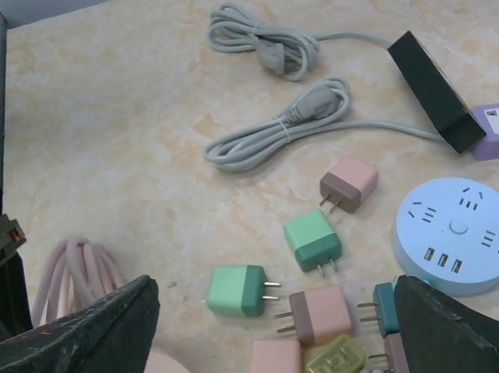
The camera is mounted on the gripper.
Can you tell if the green plug at pixel [313, 238] is to the right of your hand?
a) Yes
b) No
-> a) Yes
Looking at this image, if the gripper moves 0.1 m forward, will the fingertips stop short of the green plug at pixel [313, 238]?
a) No
b) Yes
-> b) Yes
